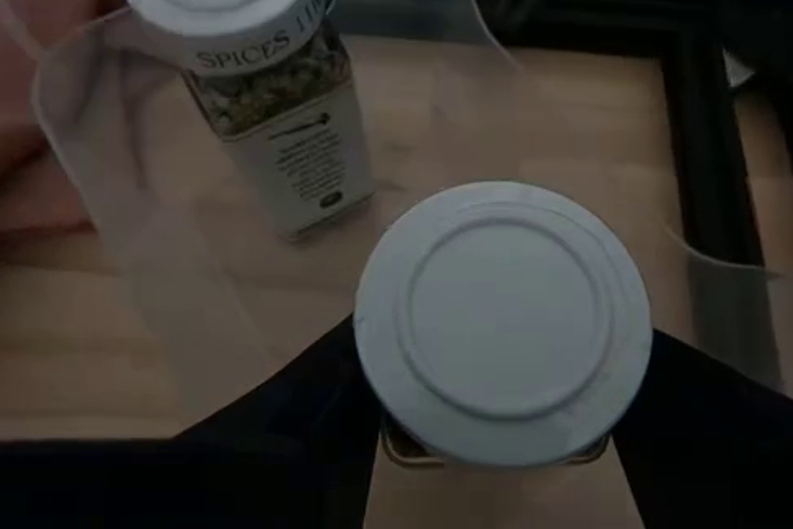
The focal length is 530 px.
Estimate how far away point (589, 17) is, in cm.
25.6
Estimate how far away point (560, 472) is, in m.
0.187
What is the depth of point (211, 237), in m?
0.217
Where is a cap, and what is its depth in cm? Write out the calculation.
Position in the image: (503, 315)
Edges: (354, 324), (650, 324)
Size in the image = 650 - 354 = 296 px
True size ≈ 4.5 cm
Depth = focal length × true size / size in the image = 530 × 4.5 / 296 = 8.1 cm
